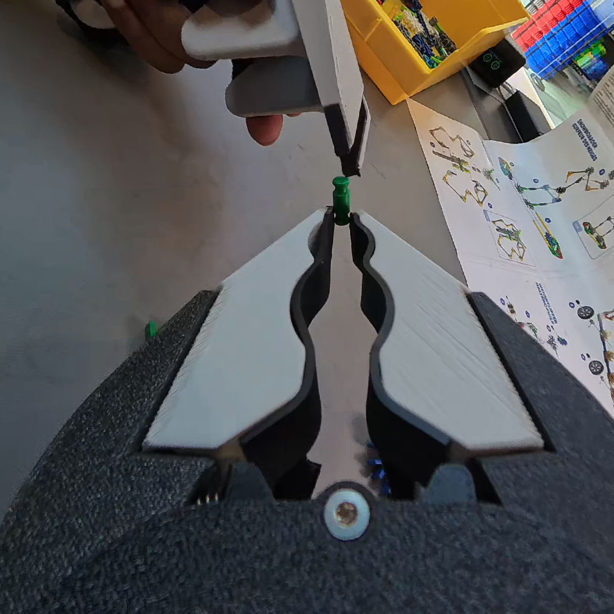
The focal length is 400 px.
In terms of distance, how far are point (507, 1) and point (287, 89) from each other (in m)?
0.502

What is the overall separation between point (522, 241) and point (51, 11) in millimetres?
421

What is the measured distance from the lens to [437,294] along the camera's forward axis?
94 mm

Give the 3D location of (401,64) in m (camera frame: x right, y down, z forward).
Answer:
(0.083, -0.211, 0.317)

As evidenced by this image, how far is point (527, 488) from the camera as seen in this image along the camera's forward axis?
0.194ft

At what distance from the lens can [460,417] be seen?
0.226 ft

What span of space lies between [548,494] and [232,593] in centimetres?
4.4

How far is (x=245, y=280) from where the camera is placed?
0.102 meters

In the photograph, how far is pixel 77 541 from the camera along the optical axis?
0.060m

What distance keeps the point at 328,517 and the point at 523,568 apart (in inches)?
0.93

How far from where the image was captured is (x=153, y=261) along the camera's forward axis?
0.181 metres

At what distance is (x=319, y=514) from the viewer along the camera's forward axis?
0.055 metres

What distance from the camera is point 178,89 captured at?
224 mm

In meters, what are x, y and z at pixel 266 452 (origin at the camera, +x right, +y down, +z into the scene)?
(-0.006, 0.024, 0.072)

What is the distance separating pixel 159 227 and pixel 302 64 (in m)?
0.096

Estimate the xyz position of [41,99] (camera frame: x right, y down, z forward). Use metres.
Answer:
(-0.115, -0.093, 0.179)

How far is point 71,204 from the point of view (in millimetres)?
171
